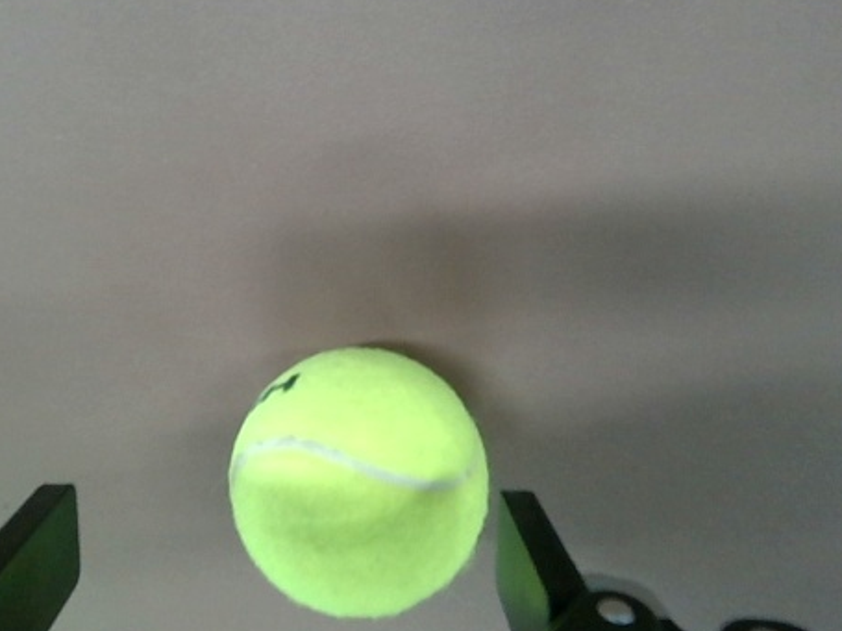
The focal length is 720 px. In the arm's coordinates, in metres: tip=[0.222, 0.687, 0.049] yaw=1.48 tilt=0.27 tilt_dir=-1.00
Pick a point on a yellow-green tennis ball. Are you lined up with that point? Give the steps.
Yellow-green tennis ball: at (359, 472)
Where the gripper would land: (294, 506)
Gap right in the picture ~ 0.018 m
Gap up in the picture ~ 0.021 m
Picture right, in the arm's axes = (cos(yaw), sin(yaw)) = (cos(1.48), sin(1.48)) = (0.091, 0.996)
Picture up, in the arm's axes = (-sin(yaw), cos(yaw)) = (-0.996, 0.091)
Move = gap right * picture right + gap up * picture up = 0.018 * (0.091, 0.996) + 0.021 * (-0.996, 0.091) = (-0.019, 0.020) m
Goal = tip + move = (0.222, 0.687) + (-0.019, 0.020) = (0.203, 0.707) m
Length of the move = sqrt((-0.019)**2 + 0.020**2) = 0.028 m
Lined up (within 0.02 m)? 0.028 >= 0.02, so no
